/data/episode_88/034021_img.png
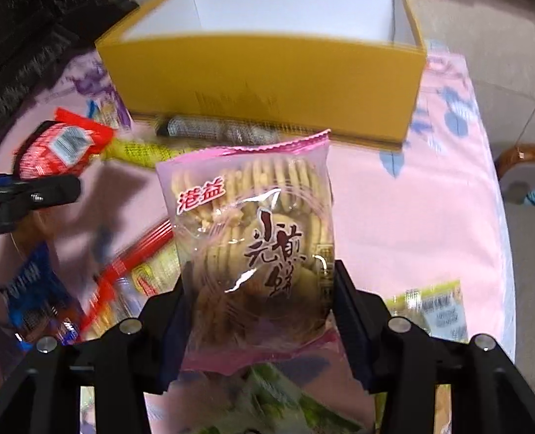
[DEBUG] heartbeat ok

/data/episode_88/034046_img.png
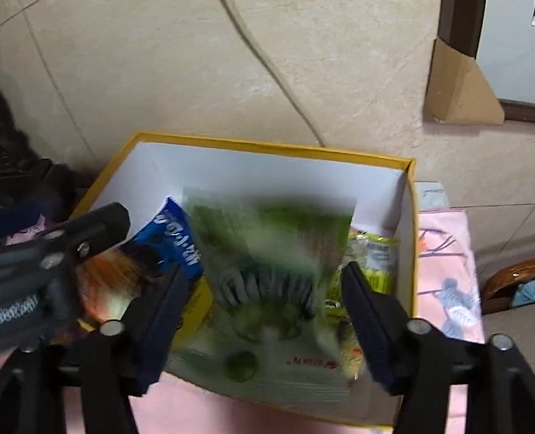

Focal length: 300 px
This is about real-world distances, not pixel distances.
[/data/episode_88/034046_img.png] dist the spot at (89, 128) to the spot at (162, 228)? 237 millimetres
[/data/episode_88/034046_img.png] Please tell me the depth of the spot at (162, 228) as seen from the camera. 274 millimetres
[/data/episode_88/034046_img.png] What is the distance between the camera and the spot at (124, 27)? 256 millimetres
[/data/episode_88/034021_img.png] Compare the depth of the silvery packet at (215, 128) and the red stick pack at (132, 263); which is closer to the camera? the red stick pack
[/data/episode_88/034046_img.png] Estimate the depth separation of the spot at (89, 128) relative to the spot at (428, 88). 88 millimetres
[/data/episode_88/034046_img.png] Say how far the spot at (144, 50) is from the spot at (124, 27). 38 millimetres
